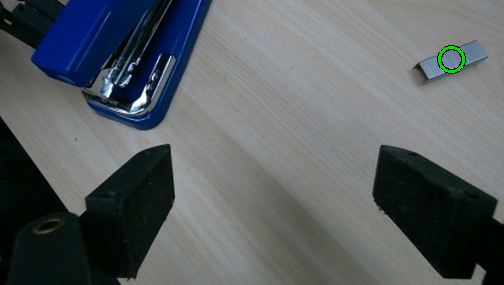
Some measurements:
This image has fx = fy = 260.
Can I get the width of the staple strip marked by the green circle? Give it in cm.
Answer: Roughly 1.2cm
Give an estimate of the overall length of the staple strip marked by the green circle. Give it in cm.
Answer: Roughly 3.7cm
